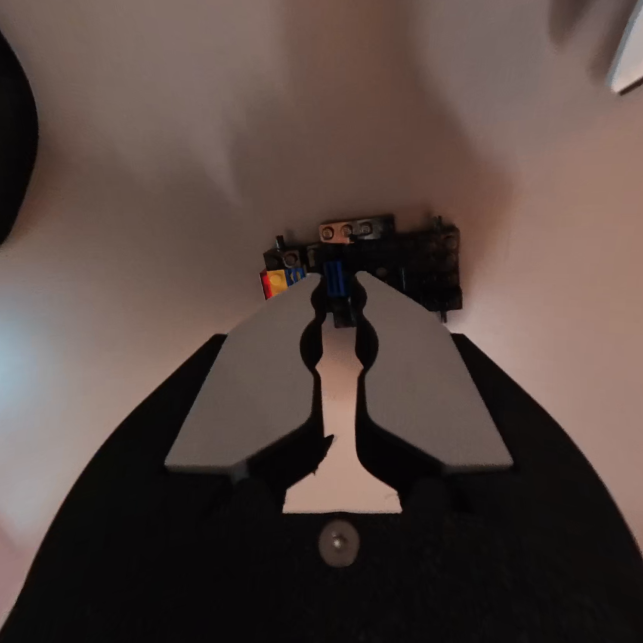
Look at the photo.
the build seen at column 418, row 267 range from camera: 13.9 centimeters
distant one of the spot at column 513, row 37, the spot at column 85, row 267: the spot at column 85, row 267
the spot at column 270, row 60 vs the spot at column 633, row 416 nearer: the spot at column 270, row 60
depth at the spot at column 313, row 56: 12.2 centimeters
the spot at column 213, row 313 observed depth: 17.9 centimeters
